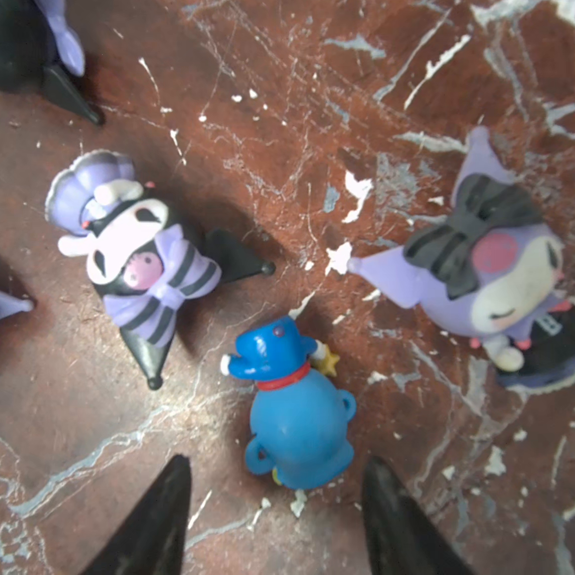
In this photo, the way the black bow at (491, 205) must go, left or right, to reach the blue toy at (302, 412) is left.
Sliding the blue toy at (302, 412) over to the black bow at (491, 205) would move it in the image in this vertical direction: up.
